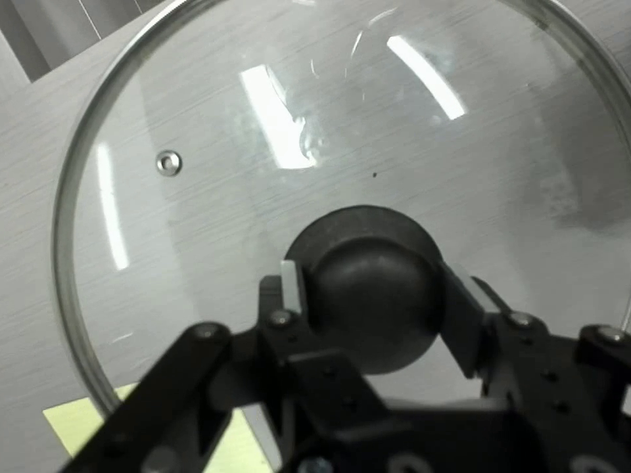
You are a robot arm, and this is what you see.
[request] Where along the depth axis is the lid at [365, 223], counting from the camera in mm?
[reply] That's 166 millimeters.
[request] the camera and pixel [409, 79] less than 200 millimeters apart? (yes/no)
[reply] No
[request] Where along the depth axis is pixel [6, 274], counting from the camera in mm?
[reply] It's 450 millimeters away.
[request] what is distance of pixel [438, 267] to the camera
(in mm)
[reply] Somewhere near 163 millimeters.
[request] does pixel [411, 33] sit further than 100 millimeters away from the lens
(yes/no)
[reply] Yes
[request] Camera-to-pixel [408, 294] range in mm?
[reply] Roughly 152 millimeters from the viewpoint.
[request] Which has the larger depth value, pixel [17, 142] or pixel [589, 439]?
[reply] Pixel [17, 142] is more distant.
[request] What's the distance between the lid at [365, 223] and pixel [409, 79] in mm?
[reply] Best guess: 224 millimeters.
